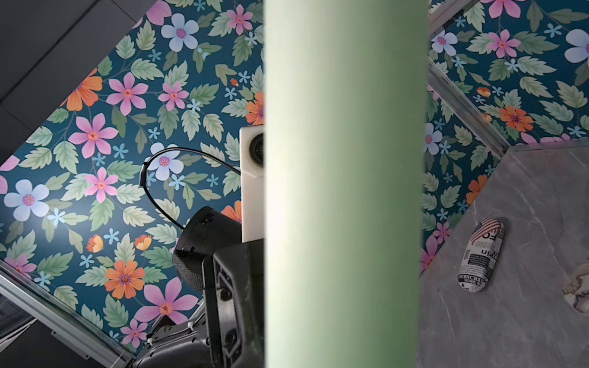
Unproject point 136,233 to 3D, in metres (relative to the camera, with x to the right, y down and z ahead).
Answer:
(-0.383, 0.112, 0.761)

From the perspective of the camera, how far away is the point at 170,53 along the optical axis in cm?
74.5

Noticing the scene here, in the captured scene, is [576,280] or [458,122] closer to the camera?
[576,280]

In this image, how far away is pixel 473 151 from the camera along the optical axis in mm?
817

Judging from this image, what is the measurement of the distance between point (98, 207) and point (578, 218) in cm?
101.6

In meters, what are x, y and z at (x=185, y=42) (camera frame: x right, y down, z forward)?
(-0.266, -0.334, 0.745)

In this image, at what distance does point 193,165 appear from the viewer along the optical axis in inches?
30.19

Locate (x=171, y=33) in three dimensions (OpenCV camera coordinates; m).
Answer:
(-0.300, -0.350, 0.742)

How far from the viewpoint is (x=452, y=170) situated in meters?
0.818

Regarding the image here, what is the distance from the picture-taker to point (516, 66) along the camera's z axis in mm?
568

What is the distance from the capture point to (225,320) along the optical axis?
18.0 cm

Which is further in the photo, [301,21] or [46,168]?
[46,168]

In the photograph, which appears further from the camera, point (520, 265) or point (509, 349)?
point (520, 265)

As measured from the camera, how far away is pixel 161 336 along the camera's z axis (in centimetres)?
38.7

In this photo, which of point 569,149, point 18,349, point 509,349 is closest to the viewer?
point 509,349

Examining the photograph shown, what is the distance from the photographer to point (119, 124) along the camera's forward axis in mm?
746

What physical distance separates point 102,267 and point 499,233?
91.9 cm

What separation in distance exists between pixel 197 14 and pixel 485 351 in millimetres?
917

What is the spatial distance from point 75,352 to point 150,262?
0.351 m

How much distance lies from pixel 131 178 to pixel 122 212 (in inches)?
3.11

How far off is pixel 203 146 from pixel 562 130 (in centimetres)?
85.8

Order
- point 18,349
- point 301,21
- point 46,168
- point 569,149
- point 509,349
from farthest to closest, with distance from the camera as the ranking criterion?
point 18,349 > point 46,168 > point 569,149 > point 509,349 > point 301,21

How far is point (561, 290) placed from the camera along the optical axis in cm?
43.0
